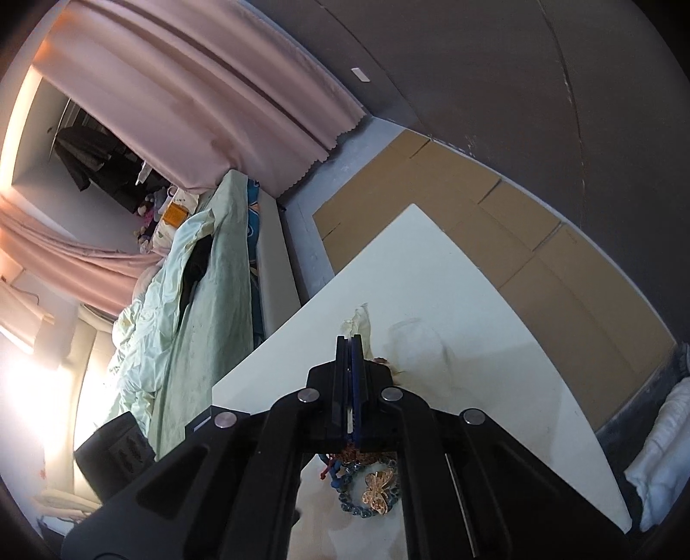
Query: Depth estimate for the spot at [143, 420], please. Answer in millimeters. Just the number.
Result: 684
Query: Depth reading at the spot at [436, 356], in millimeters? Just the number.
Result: 192
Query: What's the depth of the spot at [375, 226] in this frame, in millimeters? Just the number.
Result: 1024
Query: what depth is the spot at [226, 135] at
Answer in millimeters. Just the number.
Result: 1267
